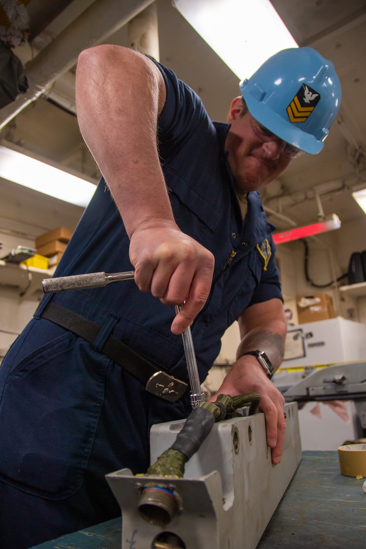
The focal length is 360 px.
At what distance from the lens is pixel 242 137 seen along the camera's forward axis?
3.24 feet

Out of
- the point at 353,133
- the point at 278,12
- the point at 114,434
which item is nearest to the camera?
the point at 114,434

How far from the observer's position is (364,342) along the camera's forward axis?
14.0 feet

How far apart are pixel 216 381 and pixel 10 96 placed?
10.3ft

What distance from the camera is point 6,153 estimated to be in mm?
2191

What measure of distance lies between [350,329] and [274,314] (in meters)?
3.06

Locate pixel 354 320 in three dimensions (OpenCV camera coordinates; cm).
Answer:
(238, 64, 501)

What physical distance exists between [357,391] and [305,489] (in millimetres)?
941

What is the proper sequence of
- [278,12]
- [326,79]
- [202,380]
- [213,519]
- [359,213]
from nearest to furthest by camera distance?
1. [213,519]
2. [202,380]
3. [326,79]
4. [278,12]
5. [359,213]

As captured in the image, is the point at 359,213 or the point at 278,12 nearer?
the point at 278,12

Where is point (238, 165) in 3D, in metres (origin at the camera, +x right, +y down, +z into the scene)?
(0.15, -0.29, 0.97)

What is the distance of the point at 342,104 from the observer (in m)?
2.89

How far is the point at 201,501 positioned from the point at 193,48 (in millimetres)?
2633

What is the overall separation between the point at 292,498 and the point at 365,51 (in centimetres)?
285

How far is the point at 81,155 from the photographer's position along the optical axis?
317cm

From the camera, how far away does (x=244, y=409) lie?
0.74 m

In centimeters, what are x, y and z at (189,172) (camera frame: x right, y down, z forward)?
(1, -23, 83)

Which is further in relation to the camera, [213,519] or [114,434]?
[114,434]

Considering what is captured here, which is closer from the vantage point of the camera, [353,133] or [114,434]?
[114,434]

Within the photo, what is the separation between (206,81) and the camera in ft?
8.58

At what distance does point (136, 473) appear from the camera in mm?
732

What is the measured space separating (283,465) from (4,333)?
2.58 meters

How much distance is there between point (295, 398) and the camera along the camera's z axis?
70.1 inches
